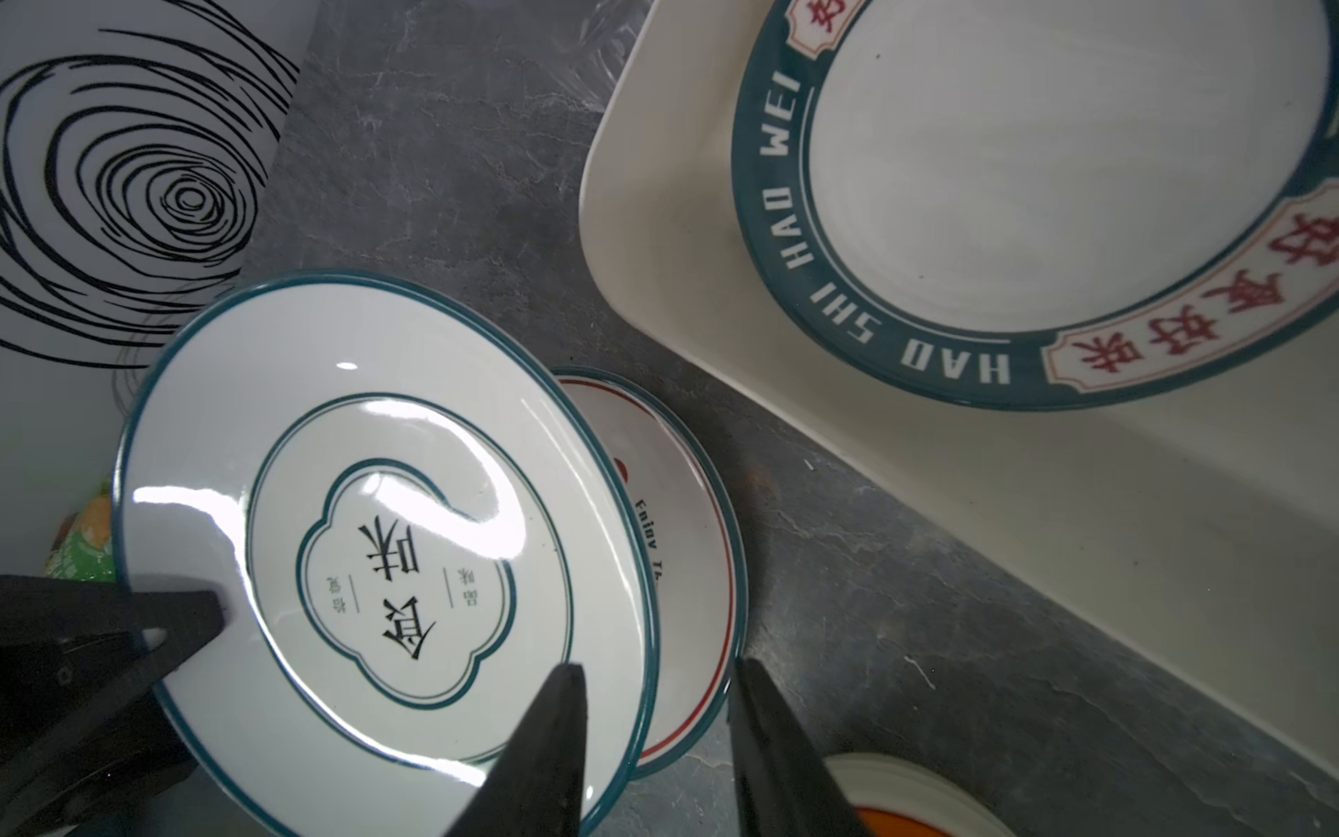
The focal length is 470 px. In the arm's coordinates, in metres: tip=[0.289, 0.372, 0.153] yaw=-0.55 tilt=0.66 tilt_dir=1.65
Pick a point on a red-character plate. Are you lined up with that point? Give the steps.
Red-character plate: at (689, 552)
Spot straight below the gripper: (772, 543)
Offset right in the picture ≈ -0.038 m
Offset up in the picture ≈ -0.005 m
Picture right, in the arm's axes = (cos(yaw), sin(yaw)) = (cos(-0.55), sin(-0.55)) = (0.853, -0.523)
Picture up, in the arm's axes = (-sin(yaw), cos(yaw)) = (0.523, 0.853)
Move = offset right × picture right + offset up × picture up = -0.038 × (0.853, -0.523) + (-0.005) × (0.523, 0.853) = (-0.035, 0.016) m
Target = tip + move = (0.289, 0.372) + (-0.035, 0.016) = (0.254, 0.388) m
Distance to move = √((-0.035)² + 0.016²) = 0.038 m
Lined up (within 0.02 m)? 0.038 ≥ 0.02, so no
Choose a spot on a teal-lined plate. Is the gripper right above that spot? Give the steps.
Teal-lined plate: at (405, 552)
Spot straight below the gripper: (772, 543)
Offset right in the picture ≈ -0.107 m
Offset up in the picture ≈ 0.010 m
Picture right, in the arm's axes = (cos(yaw), sin(yaw)) = (cos(-0.55), sin(-0.55)) = (0.853, -0.523)
Picture up, in the arm's axes = (-sin(yaw), cos(yaw)) = (0.523, 0.853)
Move = offset right × picture right + offset up × picture up = -0.107 × (0.853, -0.523) + 0.010 × (0.523, 0.853) = (-0.086, 0.064) m
Target = tip + move = (0.289, 0.372) + (-0.086, 0.064) = (0.203, 0.436) m
Distance to move = √((-0.086)² + 0.064²) = 0.107 m
Lined up (within 0.02 m)? 0.107 ≥ 0.02, so no
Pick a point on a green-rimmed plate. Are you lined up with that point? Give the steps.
Green-rimmed plate: at (1015, 182)
Spot straight below the gripper: (772, 543)
Offset right in the picture ≈ 0.094 m
Offset up in the picture ≈ 0.132 m
Picture right, in the arm's axes = (cos(yaw), sin(yaw)) = (cos(-0.55), sin(-0.55)) = (0.853, -0.523)
Picture up, in the arm's axes = (-sin(yaw), cos(yaw)) = (0.523, 0.853)
Move = offset right × picture right + offset up × picture up = 0.094 × (0.853, -0.523) + 0.132 × (0.523, 0.853) = (0.149, 0.063) m
Target = tip + move = (0.289, 0.372) + (0.149, 0.063) = (0.438, 0.435) m
Distance to move = √(0.149² + 0.063²) = 0.162 m
Lined up (within 0.02 m)? 0.162 ≥ 0.02, so no
